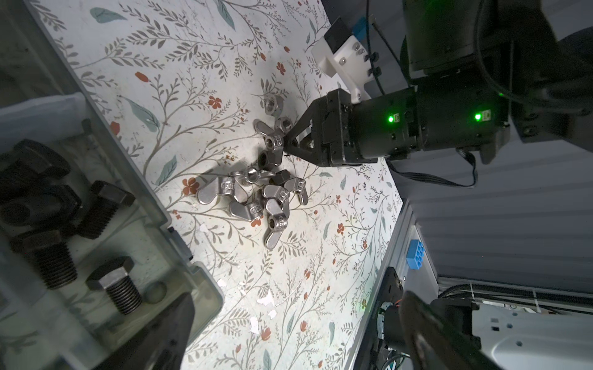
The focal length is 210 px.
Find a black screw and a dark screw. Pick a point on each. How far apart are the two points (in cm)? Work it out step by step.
Black screw: at (52, 260), depth ≈ 12.0 cm
Dark screw: at (114, 197), depth ≈ 13.8 cm
Gap in the image plane ≈ 3.9 cm
Depth gap = 13.8 - 12.0 = 1.8 cm
Straight-line distance = sqrt(gap in the image plane^2 + depth gap^2) = sqrt(3.9^2 + 1.8^2) = 4.3 cm
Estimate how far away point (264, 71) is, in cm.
28.1
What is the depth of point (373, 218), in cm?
42.5
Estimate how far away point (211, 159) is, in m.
0.21
